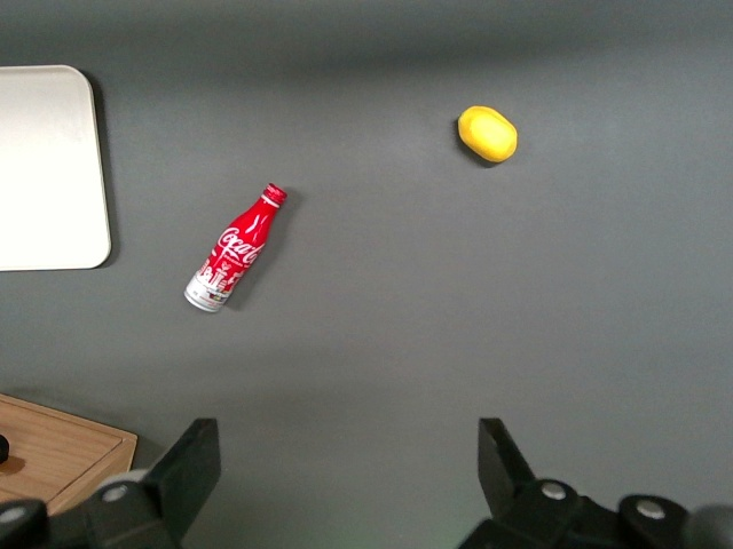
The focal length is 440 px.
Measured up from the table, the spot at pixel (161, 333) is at 0.0 cm.
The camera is 60.3 cm above the table.
